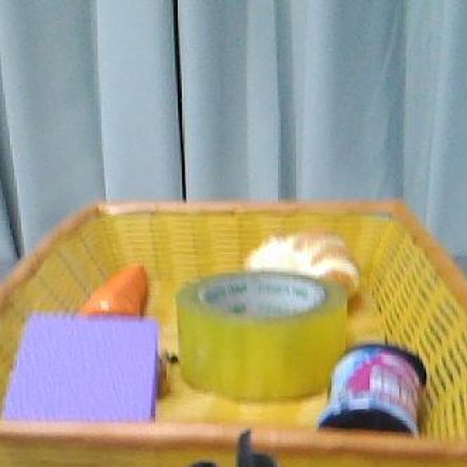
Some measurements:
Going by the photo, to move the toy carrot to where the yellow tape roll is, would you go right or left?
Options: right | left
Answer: right
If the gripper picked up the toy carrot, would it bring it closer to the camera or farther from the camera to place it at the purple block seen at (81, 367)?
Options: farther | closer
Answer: closer
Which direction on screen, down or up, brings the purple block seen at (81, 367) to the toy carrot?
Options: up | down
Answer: up
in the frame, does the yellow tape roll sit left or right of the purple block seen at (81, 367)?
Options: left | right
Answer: right
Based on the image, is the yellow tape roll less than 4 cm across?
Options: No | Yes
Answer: No
